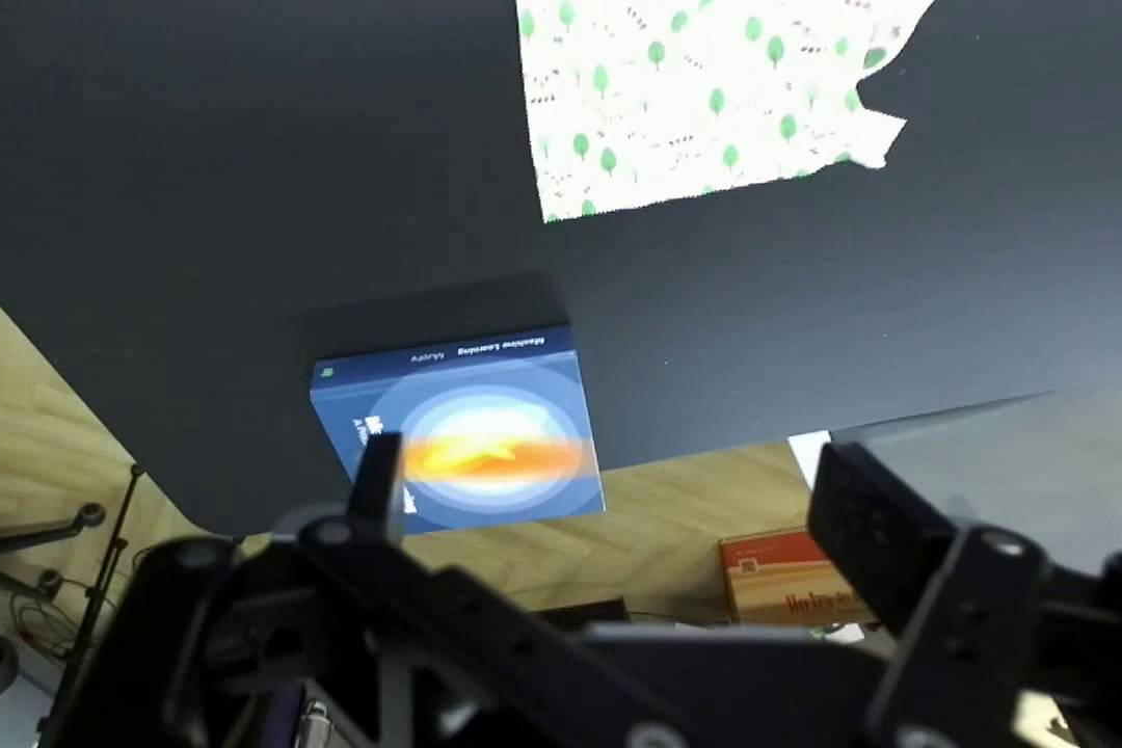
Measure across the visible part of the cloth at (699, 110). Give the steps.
True size: about 23.6 cm
Edges: (527, 110), (869, 110)
Size in the image = 869 - 527 = 342 px
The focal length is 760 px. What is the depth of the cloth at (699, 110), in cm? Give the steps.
Distance = focal length * true size / size in the image = 760 * 23.6 / 342 = 52.4 cm
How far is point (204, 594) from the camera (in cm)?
9.9
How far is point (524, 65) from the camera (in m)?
0.522
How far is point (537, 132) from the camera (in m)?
0.553
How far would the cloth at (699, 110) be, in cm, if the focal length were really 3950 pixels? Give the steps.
Distance = focal length * true size / size in the image = 3950 * 23.6 / 342 = 272.6 cm
